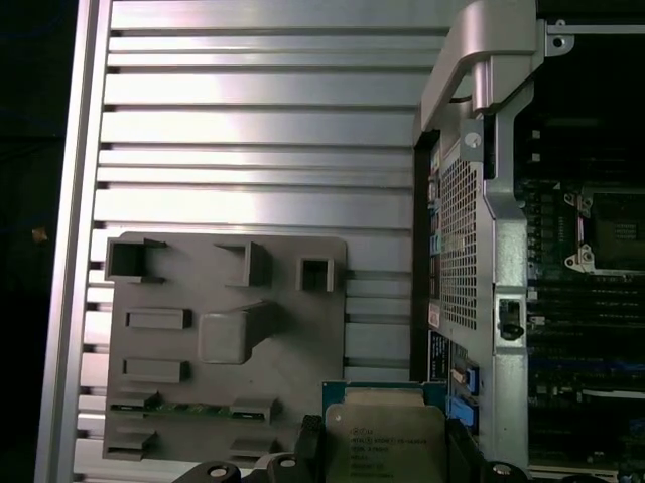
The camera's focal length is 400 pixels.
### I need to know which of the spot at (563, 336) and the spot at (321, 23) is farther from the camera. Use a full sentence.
As for the spot at (563, 336) and the spot at (321, 23), the farther away is the spot at (321, 23).

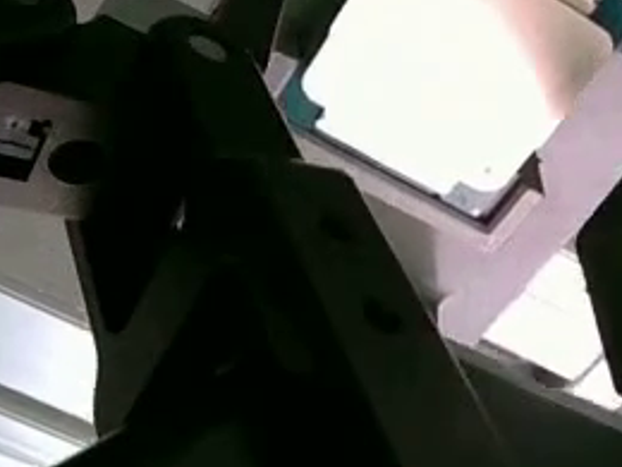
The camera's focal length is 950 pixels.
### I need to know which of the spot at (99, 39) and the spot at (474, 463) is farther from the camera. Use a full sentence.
As for the spot at (99, 39) and the spot at (474, 463), the farther away is the spot at (99, 39).

